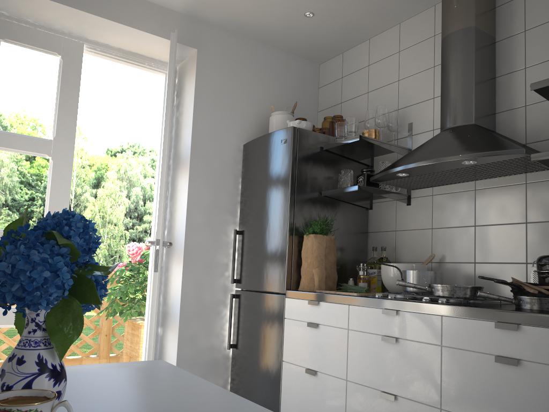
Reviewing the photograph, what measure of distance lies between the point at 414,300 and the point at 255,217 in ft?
4.12

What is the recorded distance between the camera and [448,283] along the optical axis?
102 inches

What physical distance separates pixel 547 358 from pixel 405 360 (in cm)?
58

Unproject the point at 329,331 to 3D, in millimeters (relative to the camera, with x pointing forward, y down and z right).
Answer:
(2370, 534, 277)

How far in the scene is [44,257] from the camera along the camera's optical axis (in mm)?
731

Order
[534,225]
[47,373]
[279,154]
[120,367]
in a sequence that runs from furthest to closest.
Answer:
[279,154] → [534,225] → [120,367] → [47,373]

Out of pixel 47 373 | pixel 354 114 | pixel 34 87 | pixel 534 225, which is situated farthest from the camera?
pixel 34 87

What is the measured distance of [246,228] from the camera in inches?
122

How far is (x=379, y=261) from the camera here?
9.32 feet

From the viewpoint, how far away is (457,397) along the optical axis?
1.76 metres

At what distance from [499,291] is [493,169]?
60cm

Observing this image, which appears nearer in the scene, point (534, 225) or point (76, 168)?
point (534, 225)

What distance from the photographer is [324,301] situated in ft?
7.96

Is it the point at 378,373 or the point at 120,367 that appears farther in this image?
the point at 378,373

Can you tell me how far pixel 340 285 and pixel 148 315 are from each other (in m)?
1.30

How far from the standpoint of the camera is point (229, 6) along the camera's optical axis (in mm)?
2975

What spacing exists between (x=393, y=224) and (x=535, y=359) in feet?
4.83

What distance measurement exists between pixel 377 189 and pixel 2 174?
10301mm

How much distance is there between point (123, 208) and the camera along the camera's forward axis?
11.8 meters

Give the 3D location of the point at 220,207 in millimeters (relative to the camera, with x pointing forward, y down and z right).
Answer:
(3155, -111, -361)

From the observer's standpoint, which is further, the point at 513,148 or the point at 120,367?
the point at 513,148

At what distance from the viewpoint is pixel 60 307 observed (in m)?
0.81

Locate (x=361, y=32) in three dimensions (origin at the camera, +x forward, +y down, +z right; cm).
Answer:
(321, -130, 59)
